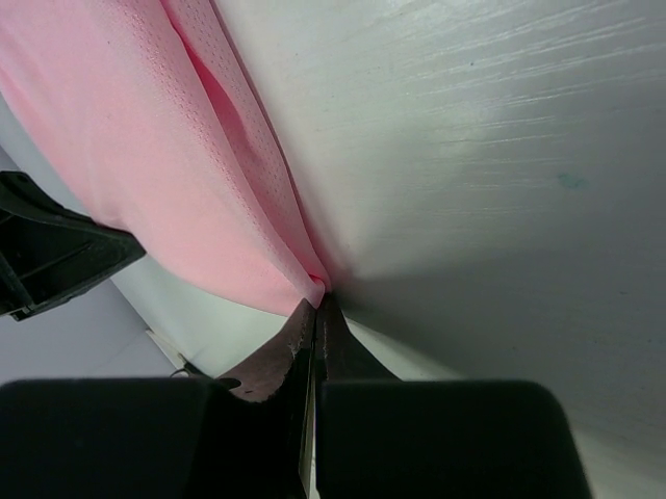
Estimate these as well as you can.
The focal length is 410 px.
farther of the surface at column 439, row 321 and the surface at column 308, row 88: The surface at column 439, row 321
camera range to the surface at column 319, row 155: 0.102 m
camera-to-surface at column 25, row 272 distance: 0.268 m
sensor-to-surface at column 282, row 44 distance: 0.086 m
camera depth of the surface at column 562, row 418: 0.033 m
